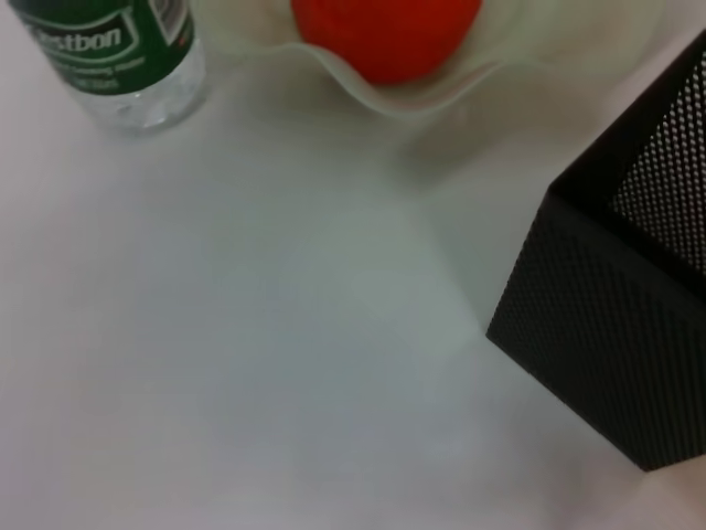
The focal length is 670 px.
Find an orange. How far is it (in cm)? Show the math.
Position in the image: (386, 33)
Edge pixels: (307, 43), (460, 43)
Apparent size = 460 - 307 = 153 px
Actual size ≈ 6.4 cm
Distance = focal length × actual size / apparent size = 670 × 6.4 / 153 = 28.0 cm
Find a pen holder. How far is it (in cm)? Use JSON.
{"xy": [619, 319], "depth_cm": 17.1}
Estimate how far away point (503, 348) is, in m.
0.247
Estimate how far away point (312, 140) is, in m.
0.289
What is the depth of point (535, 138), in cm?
28.5
